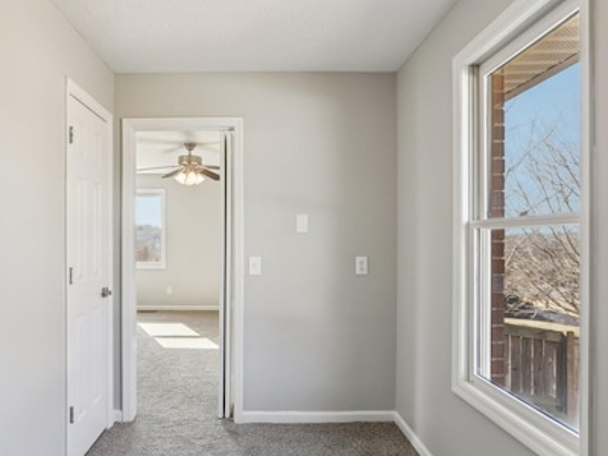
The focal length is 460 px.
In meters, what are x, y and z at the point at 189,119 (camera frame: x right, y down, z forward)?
(-0.79, -0.74, 3.12)

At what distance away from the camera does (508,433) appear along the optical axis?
6.09 ft

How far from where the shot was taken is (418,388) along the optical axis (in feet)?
9.34

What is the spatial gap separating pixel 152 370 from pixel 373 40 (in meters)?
3.38

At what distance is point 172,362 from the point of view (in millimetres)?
4515

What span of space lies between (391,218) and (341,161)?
0.52m

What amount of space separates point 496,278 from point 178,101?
2.26 m

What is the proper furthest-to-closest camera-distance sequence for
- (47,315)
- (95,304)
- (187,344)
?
(187,344), (95,304), (47,315)

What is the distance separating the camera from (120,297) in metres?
3.08

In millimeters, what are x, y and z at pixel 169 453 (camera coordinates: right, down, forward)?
(-799, 1335, 2609)

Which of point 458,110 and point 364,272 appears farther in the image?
point 364,272

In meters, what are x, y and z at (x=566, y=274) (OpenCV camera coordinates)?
(0.88, 0.16, 1.69)

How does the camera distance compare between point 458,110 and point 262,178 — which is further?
point 262,178

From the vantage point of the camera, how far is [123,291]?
3.08 meters

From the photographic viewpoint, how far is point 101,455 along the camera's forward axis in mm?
2541

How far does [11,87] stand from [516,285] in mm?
2223

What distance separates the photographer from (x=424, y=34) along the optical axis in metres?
2.71

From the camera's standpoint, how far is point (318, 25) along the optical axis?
252 cm

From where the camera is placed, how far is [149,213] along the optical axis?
772cm

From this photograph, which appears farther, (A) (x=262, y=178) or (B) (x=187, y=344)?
(B) (x=187, y=344)

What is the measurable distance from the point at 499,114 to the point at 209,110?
1.83 meters

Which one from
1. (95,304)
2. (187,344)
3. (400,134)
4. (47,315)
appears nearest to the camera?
(47,315)

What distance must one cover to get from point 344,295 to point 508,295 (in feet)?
4.31
